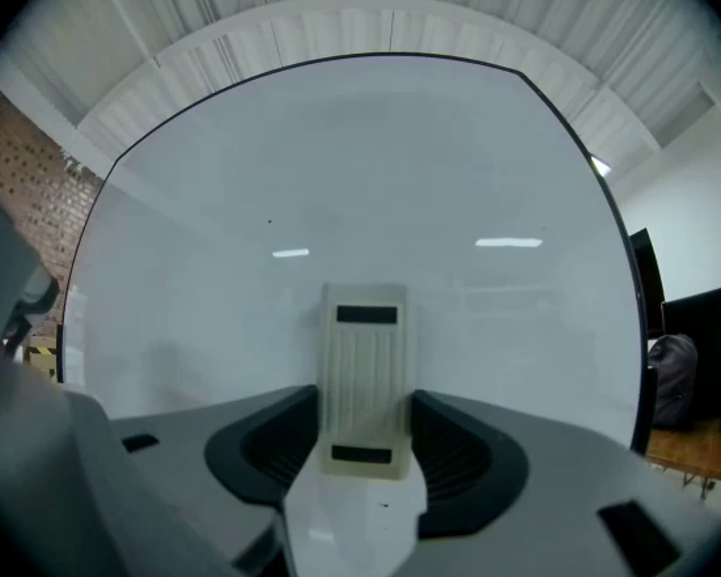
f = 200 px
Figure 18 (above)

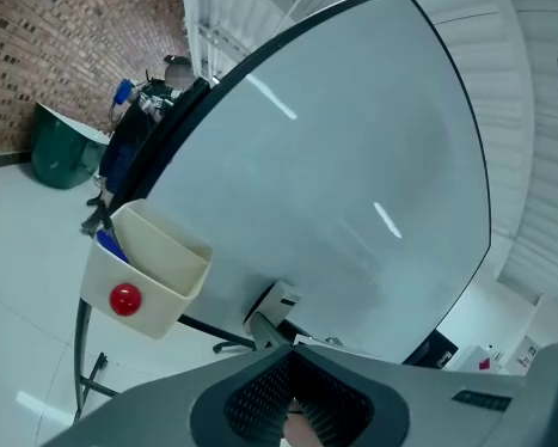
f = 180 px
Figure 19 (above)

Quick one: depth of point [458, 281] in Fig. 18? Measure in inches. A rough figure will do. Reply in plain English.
The depth of point [458, 281] in Fig. 18 is 6 in.
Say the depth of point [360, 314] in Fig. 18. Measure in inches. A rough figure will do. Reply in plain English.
The camera is separated from point [360, 314] in Fig. 18 by 4 in.
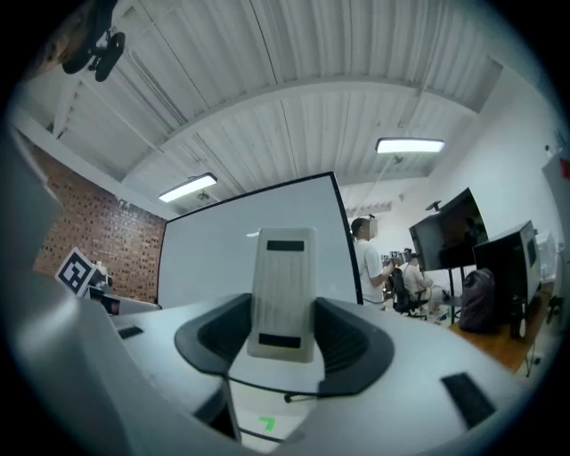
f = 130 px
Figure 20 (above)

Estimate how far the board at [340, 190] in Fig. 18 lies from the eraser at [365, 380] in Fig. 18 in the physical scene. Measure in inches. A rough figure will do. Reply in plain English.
The distance from the eraser at [365, 380] in Fig. 18 to the board at [340, 190] in Fig. 18 is 6 in.
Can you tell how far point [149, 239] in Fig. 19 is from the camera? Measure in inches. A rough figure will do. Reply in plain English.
The camera sees point [149, 239] in Fig. 19 at a depth of 7 in.
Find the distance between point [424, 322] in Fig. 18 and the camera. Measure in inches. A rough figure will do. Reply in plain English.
Relative to the camera, point [424, 322] in Fig. 18 sits at a depth of 6 in.
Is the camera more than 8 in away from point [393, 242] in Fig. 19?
Yes
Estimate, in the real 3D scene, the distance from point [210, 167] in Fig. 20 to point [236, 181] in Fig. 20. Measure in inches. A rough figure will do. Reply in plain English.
The vector from point [210, 167] in Fig. 20 to point [236, 181] in Fig. 20 has a length of 21 in.
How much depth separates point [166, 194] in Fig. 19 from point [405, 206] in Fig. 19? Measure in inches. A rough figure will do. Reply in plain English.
The distance from the camera to point [405, 206] in Fig. 19 exceeds that to point [166, 194] in Fig. 19 by 5 in.
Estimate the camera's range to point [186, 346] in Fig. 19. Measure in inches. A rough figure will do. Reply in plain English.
The distance between the lens and point [186, 346] in Fig. 19 is 41 in.
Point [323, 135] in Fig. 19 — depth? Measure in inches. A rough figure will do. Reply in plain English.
The distance between the camera and point [323, 135] in Fig. 19 comes out to 10 in.
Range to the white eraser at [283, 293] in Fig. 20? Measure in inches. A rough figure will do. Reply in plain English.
The z-distance from the camera to the white eraser at [283, 293] in Fig. 20 is 4 in.
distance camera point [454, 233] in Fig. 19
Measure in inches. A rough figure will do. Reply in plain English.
The picture puts point [454, 233] in Fig. 19 at a depth of 18 in.
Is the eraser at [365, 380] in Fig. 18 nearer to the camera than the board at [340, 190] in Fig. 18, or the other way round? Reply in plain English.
Of the board at [340, 190] in Fig. 18 and the eraser at [365, 380] in Fig. 18, the camera is closer to the eraser.
